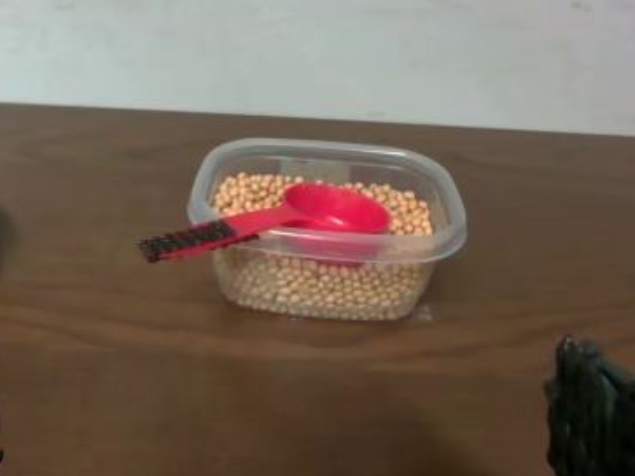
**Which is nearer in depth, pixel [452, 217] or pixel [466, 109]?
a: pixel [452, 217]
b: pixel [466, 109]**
a

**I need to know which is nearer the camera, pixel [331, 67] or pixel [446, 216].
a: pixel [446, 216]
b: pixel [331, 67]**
a

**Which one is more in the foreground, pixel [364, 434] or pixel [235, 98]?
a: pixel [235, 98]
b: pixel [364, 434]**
b

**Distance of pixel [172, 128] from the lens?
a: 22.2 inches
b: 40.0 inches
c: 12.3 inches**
a

